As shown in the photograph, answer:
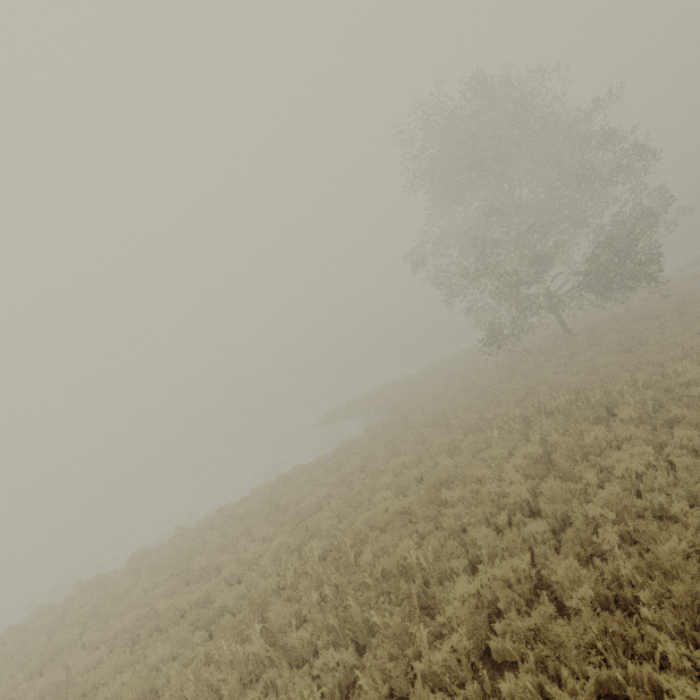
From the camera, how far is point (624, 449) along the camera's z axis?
8481 millimetres

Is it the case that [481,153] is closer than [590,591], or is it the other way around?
[590,591]

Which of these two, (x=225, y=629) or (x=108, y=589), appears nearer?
(x=225, y=629)

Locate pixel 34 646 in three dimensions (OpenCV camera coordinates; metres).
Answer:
(-9.15, 8.60, 10.57)

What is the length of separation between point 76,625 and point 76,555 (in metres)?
16.4

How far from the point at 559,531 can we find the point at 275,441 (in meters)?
32.8

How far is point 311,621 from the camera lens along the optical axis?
6.97 meters

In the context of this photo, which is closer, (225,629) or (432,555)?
(432,555)

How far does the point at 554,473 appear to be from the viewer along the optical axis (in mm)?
8608

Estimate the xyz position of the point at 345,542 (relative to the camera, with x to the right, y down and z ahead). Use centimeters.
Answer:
(-12, 478, 905)

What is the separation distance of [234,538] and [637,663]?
12442mm

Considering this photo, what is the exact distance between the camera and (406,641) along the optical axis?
563cm

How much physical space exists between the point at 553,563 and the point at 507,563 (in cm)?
93

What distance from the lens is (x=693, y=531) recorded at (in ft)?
18.6

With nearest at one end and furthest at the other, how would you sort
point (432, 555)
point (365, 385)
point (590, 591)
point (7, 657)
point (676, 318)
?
1. point (590, 591)
2. point (432, 555)
3. point (7, 657)
4. point (676, 318)
5. point (365, 385)

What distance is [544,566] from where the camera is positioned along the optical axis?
20.9 ft

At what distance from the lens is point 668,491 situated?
6.68m

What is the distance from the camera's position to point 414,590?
685 centimetres

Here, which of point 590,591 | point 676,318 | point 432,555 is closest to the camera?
point 590,591

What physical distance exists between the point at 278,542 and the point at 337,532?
73.2 inches
